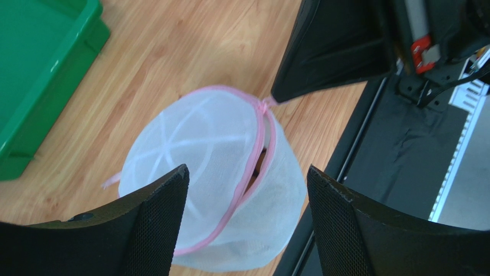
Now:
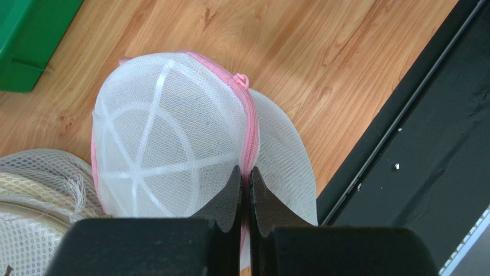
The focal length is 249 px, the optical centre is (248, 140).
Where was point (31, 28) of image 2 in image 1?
[27, 126]
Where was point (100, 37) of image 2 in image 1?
[86, 125]
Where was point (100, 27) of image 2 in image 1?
[86, 116]
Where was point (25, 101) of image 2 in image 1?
[12, 187]
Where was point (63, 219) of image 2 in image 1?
out of view
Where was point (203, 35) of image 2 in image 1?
hidden
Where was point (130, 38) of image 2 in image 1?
[114, 124]
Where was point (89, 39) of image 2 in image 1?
[76, 127]
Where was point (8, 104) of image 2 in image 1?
out of view
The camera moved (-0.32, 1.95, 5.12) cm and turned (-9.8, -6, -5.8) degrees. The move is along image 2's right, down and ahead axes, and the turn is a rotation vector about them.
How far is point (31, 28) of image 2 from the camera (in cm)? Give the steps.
Match in image 1: (27, 126)
Lens distortion: small
Corrected for the turn = (27, 126) rotated by (9.8, 6, 5.8) degrees = (68, 65)
Disparity in x = 68 − 31 = 37 px
Pixels from centre = 68 − 248 = -180 px
Depth = (focal length × move right − pixels from centre × move ahead) ÷ disparity = (249 × (-0.32) − (-180) × 5.12) ÷ 37 = (-79.68 − (-921.6)) ÷ 37 = 841.92 ÷ 37 = 22.8 cm
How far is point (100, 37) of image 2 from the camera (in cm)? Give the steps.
Match in image 1: (86, 125)
Lens distortion: small
Corrected for the turn = (86, 125) rotated by (9.8, 6, 5.8) degrees = (121, 69)
Disparity in y = 69 − 37 = 32 px
Pixels from centre = 69 − 140 = -71 px
Depth = (focal length × move down − pixels from centre × move ahead) ÷ disparity = (249 × 1.95 − (-71) × 5.12) ÷ 32 = (485.55 − (-363.52)) ÷ 32 = 849.07 ÷ 32 = 26.5 cm
